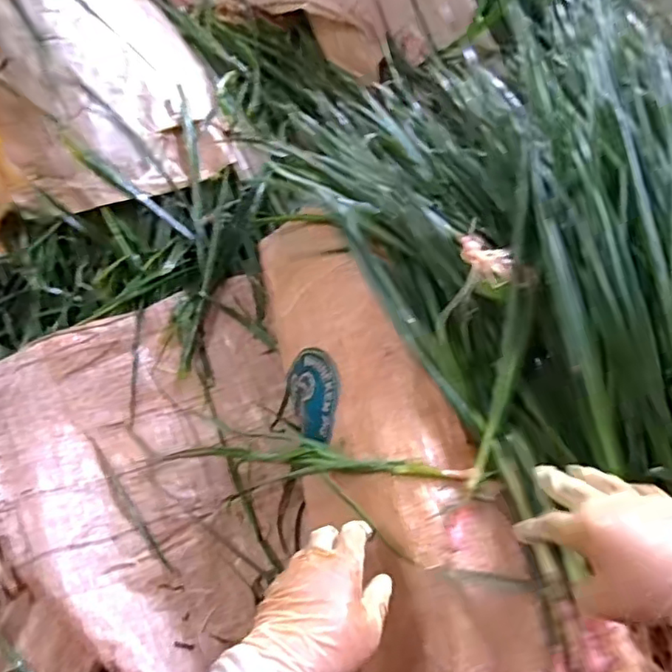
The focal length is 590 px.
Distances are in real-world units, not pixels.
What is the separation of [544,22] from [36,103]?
23.87 inches

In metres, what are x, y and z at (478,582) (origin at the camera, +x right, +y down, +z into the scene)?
(0.106, 0.183, 0.420)

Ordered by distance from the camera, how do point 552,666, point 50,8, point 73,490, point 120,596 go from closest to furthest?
point 552,666, point 120,596, point 73,490, point 50,8

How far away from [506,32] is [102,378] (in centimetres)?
63.2

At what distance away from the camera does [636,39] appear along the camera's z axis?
643mm

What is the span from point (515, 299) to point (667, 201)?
0.162 metres

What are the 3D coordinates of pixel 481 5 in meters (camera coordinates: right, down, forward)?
(0.179, -0.400, 0.759)

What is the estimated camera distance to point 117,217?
2.404ft

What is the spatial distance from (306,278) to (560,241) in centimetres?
27.2

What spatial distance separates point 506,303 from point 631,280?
0.330 ft

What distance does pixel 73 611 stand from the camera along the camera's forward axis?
53.4 cm

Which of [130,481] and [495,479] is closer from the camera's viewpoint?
[495,479]

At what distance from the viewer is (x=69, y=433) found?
66.0cm

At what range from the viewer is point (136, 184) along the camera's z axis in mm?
749

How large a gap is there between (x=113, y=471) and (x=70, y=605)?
14.6 centimetres

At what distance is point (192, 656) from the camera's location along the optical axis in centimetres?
55.0

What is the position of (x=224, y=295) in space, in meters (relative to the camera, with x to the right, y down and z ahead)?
(-0.142, -0.049, 0.771)

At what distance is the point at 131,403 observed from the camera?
692 mm

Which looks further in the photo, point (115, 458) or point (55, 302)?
point (55, 302)

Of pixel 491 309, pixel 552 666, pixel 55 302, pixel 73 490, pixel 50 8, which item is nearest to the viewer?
pixel 552 666

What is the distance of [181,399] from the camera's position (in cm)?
70.5

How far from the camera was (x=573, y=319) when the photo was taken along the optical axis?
0.464m
